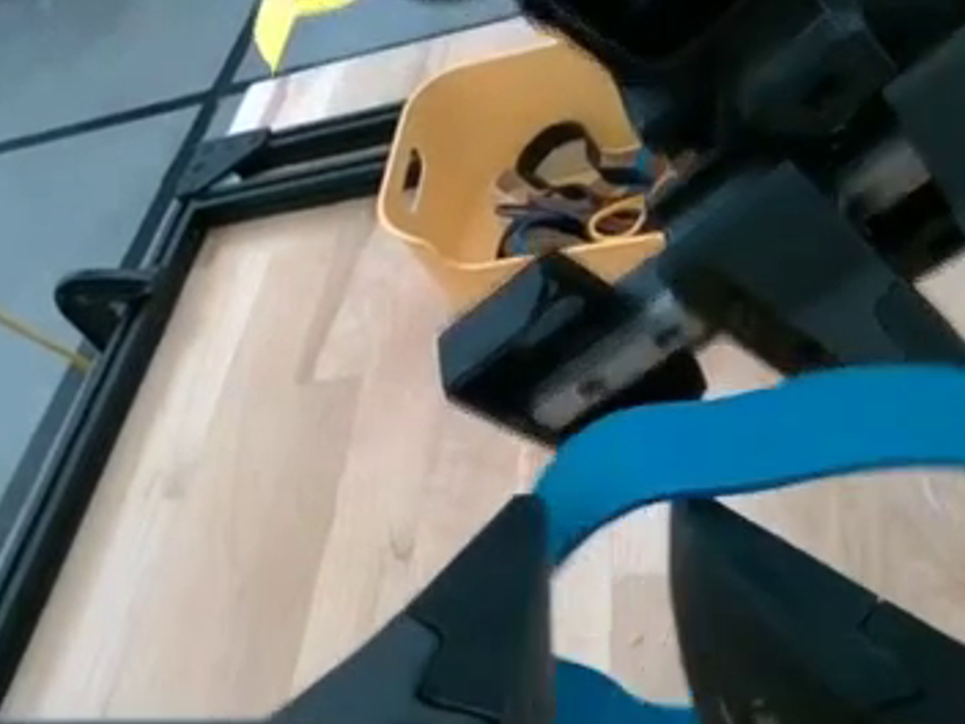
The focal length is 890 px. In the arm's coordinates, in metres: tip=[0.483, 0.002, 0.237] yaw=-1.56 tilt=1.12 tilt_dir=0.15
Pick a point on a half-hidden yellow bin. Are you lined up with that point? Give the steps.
Half-hidden yellow bin: at (486, 105)
Going straight down, the gripper lands at: (602, 520)
Offset right in the image ≈ -0.081 m
Offset up in the image ≈ 0.395 m
Image right, in the arm's axes = (cos(yaw), sin(yaw)) = (cos(-1.56), sin(-1.56)) = (0.011, -1.000)
Image up, in the arm's axes = (-sin(yaw), cos(yaw)) = (1.000, 0.011)
Move = offset right * image right + offset up * image up = -0.081 * (0.011, -1.000) + 0.395 * (1.000, 0.011) = (0.394, 0.085) m
New position = tip + move = (0.483, 0.002) + (0.394, 0.085) = (0.877, 0.087) m
Distance to move = sqrt(0.394^2 + 0.085^2) = 0.403 m
Lined up (within 0.02 m)? 0.403 >= 0.02, so no
